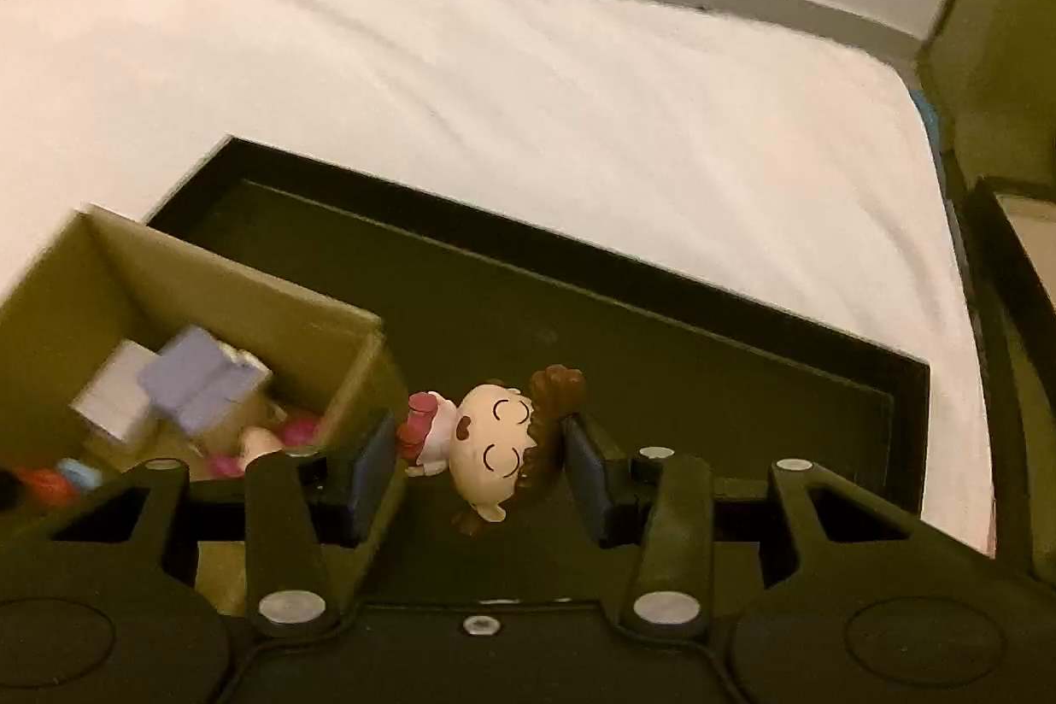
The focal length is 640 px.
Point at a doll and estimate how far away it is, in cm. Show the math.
Location: (498, 441)
Endpoints: (485, 385), (509, 505)
Apparent size = √((509 - 485)² + (505 - 385)²) = 122 px
Actual size ≈ 2.6 cm
Depth = focal length · actual size / apparent size = 640 · 2.6 / 122 = 13.6 cm
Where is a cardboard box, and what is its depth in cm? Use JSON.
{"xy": [114, 279], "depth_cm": 26.7}
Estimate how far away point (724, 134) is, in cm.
40.2
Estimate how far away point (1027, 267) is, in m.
0.321
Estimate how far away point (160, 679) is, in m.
0.042
